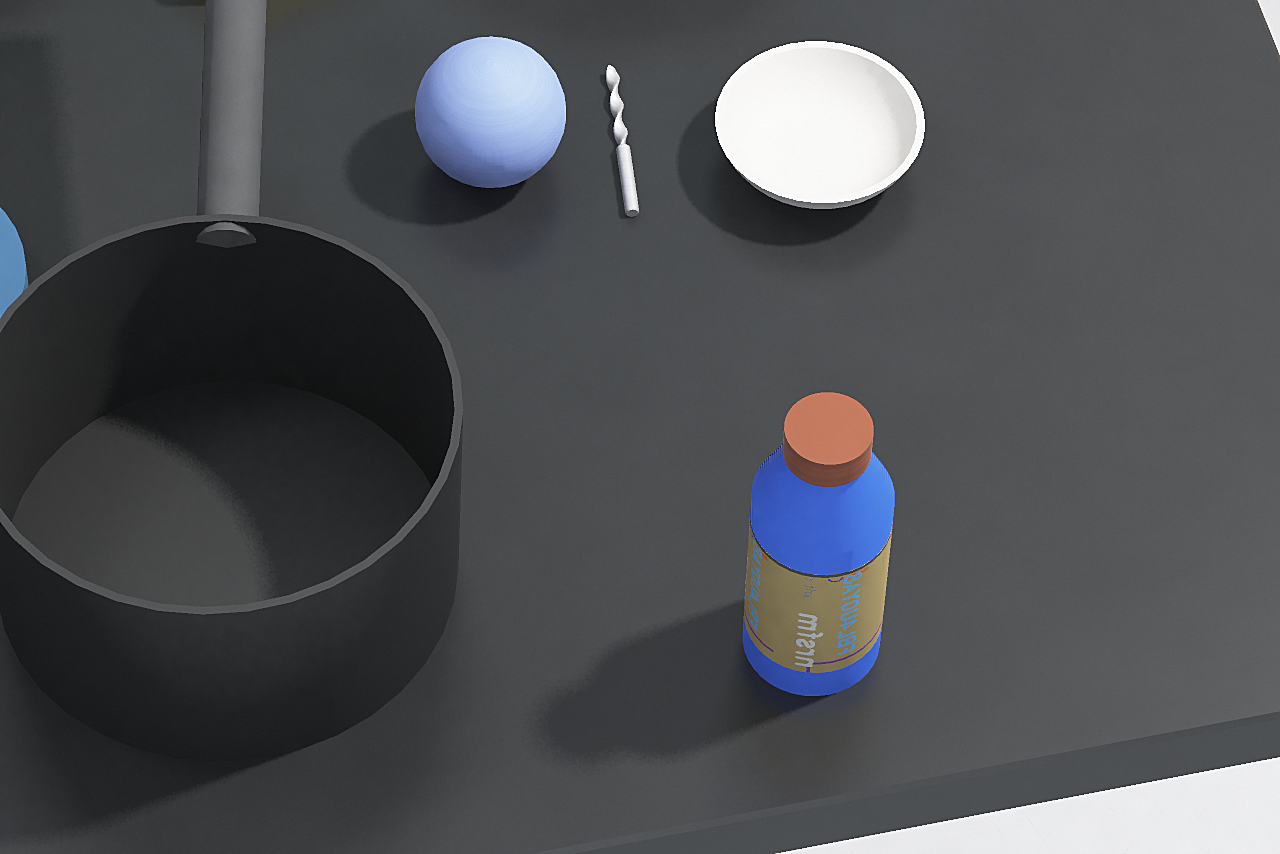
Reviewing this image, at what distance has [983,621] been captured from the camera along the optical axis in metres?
1.786

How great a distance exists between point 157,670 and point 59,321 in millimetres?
145

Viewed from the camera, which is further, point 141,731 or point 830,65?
point 830,65

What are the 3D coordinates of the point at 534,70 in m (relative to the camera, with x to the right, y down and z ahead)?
(-0.039, -0.132, 1.866)

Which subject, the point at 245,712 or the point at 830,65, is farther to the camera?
the point at 830,65

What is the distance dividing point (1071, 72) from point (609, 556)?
0.952ft

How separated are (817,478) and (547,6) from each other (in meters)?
0.343

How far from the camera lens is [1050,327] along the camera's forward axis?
1865 millimetres

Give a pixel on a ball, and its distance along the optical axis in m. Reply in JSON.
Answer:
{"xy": [490, 112], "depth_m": 1.855}

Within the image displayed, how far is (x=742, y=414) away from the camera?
6.031 ft

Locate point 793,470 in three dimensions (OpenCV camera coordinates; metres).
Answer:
(0.051, 0.015, 1.682)

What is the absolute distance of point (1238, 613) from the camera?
179.1 cm

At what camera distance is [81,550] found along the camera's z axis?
179.2 cm

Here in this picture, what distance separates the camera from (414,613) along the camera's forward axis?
5.691ft

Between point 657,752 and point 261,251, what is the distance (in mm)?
226

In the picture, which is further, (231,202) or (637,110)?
(637,110)

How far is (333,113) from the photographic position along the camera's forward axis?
1.919 m

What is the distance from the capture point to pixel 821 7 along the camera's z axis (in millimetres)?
1955
